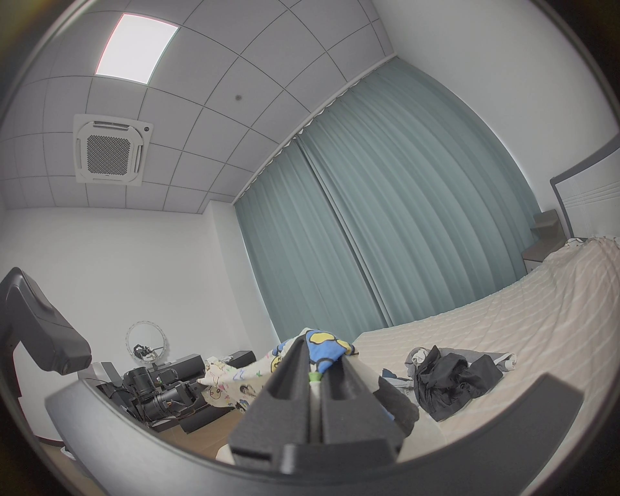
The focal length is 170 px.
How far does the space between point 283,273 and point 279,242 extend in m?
0.412

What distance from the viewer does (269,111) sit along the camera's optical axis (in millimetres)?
1570

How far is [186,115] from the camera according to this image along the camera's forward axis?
1.165 metres

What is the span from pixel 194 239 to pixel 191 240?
5.7 centimetres

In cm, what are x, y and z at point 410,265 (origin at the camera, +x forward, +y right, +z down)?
(132.8, 88.2, 15.1)

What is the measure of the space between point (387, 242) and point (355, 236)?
316 mm

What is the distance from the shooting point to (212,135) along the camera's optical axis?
1.536m

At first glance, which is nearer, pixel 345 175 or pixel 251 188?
pixel 345 175

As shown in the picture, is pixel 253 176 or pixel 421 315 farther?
pixel 253 176

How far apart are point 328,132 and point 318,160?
1.241ft

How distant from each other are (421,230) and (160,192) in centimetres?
320.7

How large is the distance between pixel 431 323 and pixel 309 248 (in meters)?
1.409

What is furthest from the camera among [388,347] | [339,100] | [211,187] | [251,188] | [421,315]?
[251,188]

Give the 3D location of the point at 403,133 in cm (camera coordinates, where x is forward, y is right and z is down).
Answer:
(127.6, 89.4, -109.0)

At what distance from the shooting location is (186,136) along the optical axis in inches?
54.13

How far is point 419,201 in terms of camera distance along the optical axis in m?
1.259

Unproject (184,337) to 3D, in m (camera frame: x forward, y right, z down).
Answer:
(1.635, -1.567, 1.119)

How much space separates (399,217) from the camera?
1.365 metres

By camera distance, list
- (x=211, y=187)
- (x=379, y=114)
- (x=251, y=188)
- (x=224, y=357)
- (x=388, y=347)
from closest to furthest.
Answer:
(x=388, y=347), (x=379, y=114), (x=224, y=357), (x=211, y=187), (x=251, y=188)

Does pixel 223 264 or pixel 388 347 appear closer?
pixel 388 347

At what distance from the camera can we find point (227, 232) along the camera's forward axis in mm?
2498

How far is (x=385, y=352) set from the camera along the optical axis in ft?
3.072

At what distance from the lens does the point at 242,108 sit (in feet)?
4.602
